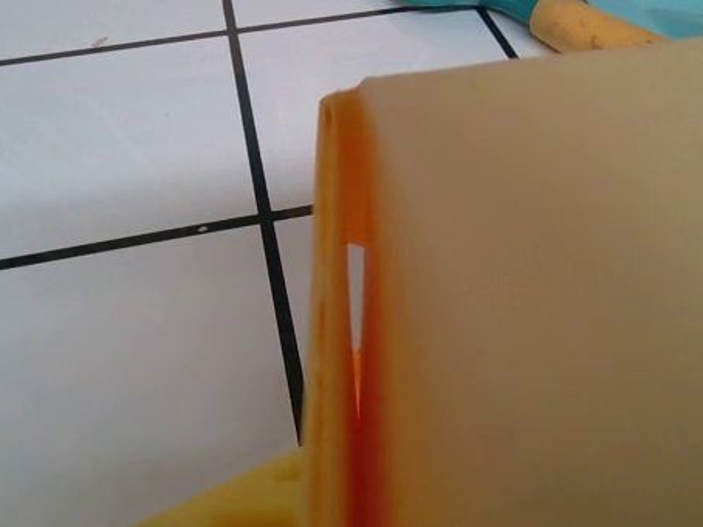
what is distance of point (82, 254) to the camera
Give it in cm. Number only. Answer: 17.1
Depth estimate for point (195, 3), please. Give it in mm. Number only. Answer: 251
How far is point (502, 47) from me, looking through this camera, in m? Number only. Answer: 0.227
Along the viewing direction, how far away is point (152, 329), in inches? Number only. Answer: 6.1
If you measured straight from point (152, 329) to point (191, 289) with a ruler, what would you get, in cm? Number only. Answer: 1.5
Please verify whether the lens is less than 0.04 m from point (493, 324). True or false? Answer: False.
